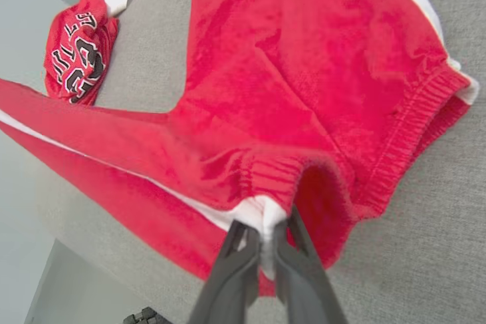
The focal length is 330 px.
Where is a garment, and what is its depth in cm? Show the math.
Pixel: (84, 25)
Edge pixels: (52, 23), (113, 43)
Span in the image = √((113 - 52)² + (43 - 23)²) = 64 px
Actual span ≈ 9.1 cm
Depth = focal length × actual span / span in the image = 330 × 9.1 / 64 = 46.9 cm
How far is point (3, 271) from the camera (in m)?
0.94
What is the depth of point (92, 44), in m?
0.45
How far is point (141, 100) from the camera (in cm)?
37.6
